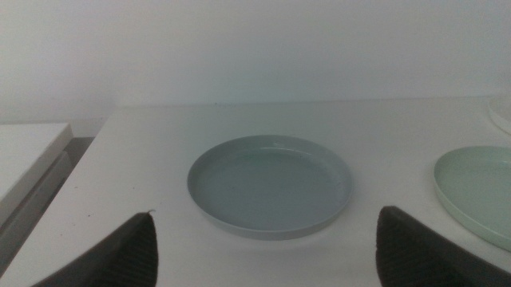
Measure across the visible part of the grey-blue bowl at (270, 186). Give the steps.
Actual size ≈ 18.1 cm
Edge pixels: (188, 187), (350, 187)
Size in the image = 350 - 188 = 162 px
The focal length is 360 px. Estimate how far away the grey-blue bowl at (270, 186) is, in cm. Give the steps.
Depth = focal length · actual size / size in the image = 360 · 18.1 / 162 = 40.2 cm
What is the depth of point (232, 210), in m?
0.380
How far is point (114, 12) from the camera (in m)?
0.542
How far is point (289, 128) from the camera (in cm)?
54.9
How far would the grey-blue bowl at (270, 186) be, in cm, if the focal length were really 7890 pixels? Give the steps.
Depth = focal length · actual size / size in the image = 7890 · 18.1 / 162 = 881.5 cm
